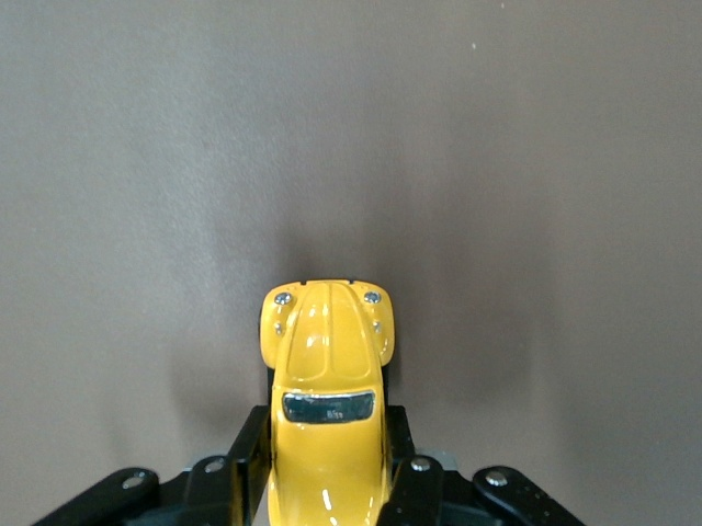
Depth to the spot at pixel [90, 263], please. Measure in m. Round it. 0.16 m from the camera.
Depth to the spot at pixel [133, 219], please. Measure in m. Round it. 0.16 m from the camera.
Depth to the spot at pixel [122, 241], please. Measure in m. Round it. 0.16 m from the camera.
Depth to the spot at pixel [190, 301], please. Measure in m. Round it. 0.16 m from the camera.
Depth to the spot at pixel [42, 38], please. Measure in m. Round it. 0.15 m from the camera.
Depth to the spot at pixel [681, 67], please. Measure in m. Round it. 0.17 m from the camera.
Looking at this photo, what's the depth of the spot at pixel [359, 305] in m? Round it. About 0.14 m.
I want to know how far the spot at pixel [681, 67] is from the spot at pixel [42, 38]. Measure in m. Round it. Around 0.24 m.
